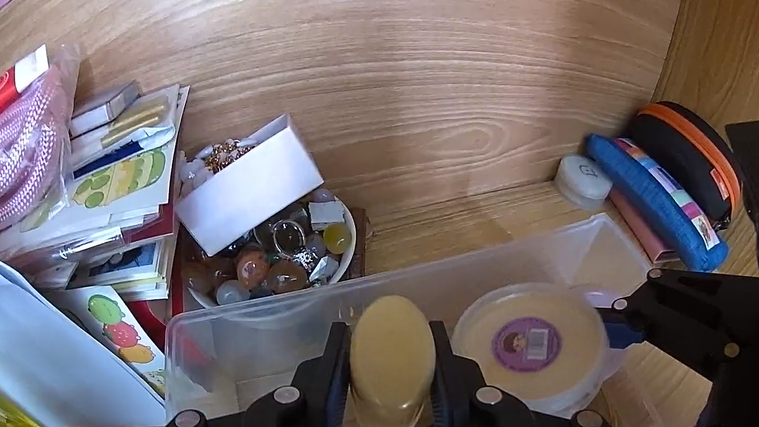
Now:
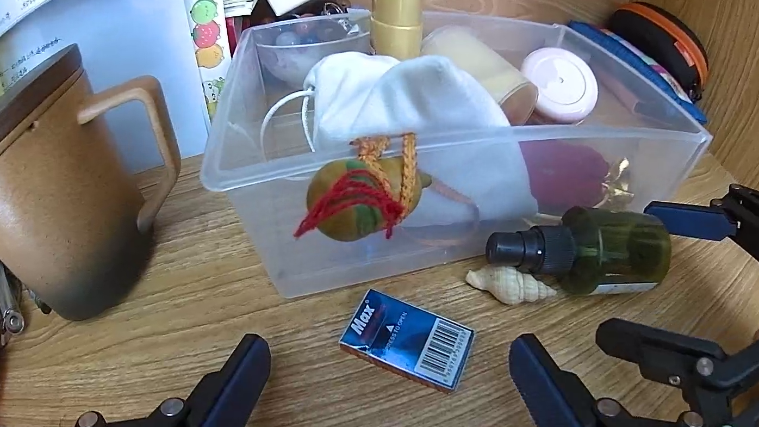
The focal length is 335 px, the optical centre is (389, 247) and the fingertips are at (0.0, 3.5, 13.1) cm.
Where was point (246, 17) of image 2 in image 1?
[164, 300]
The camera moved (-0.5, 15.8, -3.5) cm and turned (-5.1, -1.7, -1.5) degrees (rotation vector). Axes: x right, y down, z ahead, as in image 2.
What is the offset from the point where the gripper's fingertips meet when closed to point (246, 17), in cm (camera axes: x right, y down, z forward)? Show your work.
Match in image 1: (164, 300)
Lens distortion: too large to triangulate
Depth ≈ 17.3 cm
Right of the camera ≈ -9.8 cm
Down from the camera ≈ -15.7 cm
Offset = (right, down, depth) - fingertips = (-9.8, -15.7, 17.3) - (0.0, 3.5, 13.1) = (-9.8, -19.2, 4.2) cm
Is that point where the fingertips would close? no
